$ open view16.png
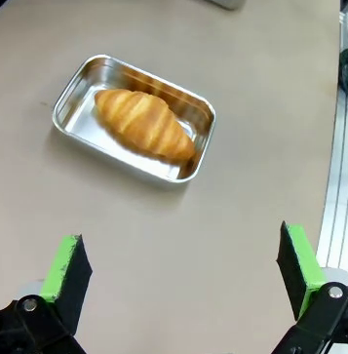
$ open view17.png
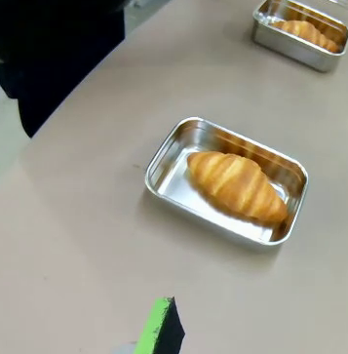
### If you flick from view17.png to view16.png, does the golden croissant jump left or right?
Left

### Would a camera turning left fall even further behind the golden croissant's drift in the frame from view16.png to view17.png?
Yes

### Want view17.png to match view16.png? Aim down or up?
Down

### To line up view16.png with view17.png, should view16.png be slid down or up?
Down

